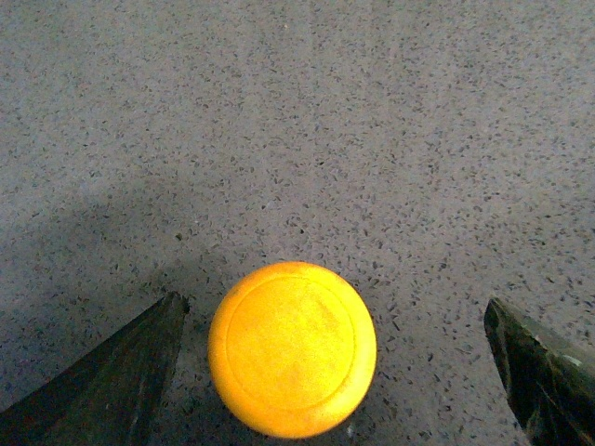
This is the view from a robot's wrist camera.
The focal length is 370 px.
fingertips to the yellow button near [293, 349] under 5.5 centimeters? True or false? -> True.
